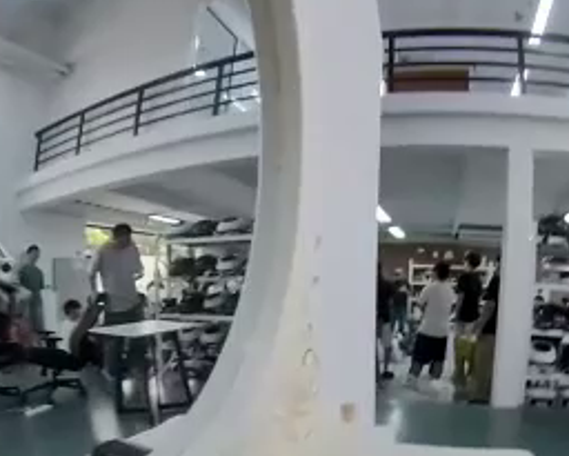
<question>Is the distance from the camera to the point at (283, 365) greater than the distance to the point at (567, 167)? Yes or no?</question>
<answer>no</answer>
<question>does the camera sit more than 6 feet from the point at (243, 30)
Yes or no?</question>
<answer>yes</answer>
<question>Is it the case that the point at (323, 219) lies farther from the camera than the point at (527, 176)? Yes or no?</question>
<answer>no</answer>
